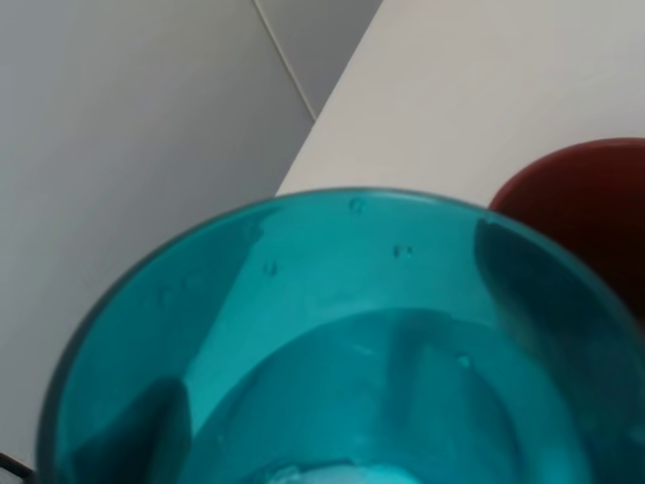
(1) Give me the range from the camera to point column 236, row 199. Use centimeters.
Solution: 51.5
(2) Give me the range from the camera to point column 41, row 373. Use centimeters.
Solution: 38.9
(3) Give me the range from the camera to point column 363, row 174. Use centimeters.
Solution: 39.0
